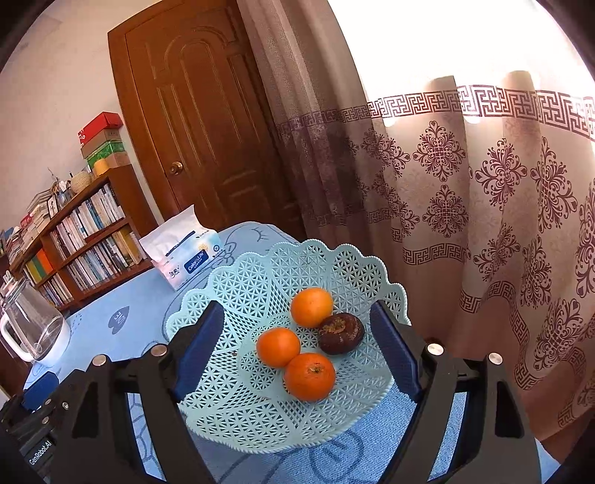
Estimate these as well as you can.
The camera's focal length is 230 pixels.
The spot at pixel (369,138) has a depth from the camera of 705 millimeters.
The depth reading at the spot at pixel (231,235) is 458 millimeters.
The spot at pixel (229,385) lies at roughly 172 millimeters from the camera.
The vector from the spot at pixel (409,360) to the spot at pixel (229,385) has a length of 168 millimeters.
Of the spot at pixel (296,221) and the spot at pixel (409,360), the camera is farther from the spot at pixel (296,221).
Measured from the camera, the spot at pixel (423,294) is 623 millimeters away.
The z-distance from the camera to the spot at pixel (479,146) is 239 millimeters.
